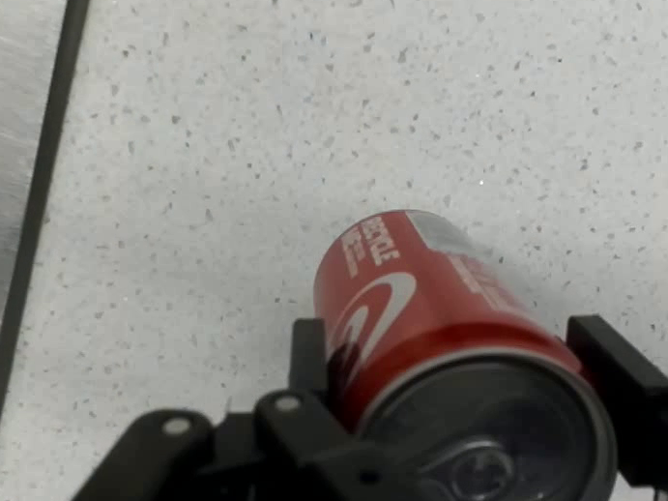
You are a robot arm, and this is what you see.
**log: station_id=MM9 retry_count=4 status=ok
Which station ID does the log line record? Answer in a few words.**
MM9

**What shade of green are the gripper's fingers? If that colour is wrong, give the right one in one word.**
Black

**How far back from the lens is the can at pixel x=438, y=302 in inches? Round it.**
approximately 6in

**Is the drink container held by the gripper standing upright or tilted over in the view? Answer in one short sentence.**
It is tilted over in the view.

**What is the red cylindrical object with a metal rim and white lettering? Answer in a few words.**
A soda can

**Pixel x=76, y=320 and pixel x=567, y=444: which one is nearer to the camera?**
pixel x=567, y=444

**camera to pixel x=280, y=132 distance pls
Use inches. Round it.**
approximately 10in

